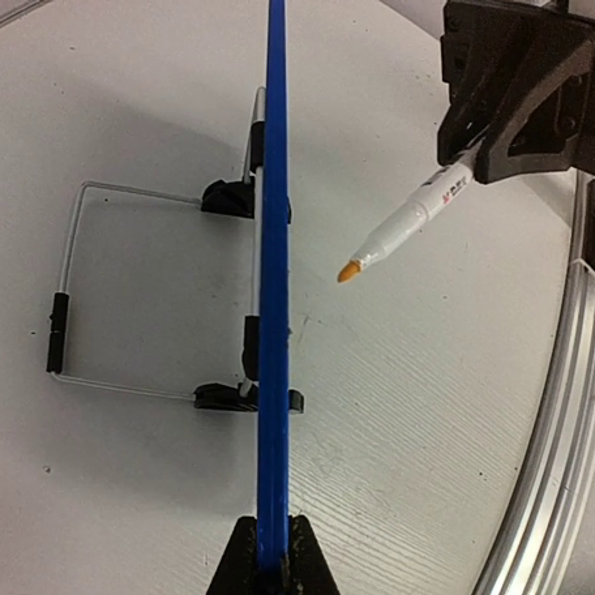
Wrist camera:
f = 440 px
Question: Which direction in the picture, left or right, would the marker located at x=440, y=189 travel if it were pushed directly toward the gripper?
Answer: left

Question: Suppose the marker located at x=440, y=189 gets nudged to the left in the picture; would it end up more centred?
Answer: yes

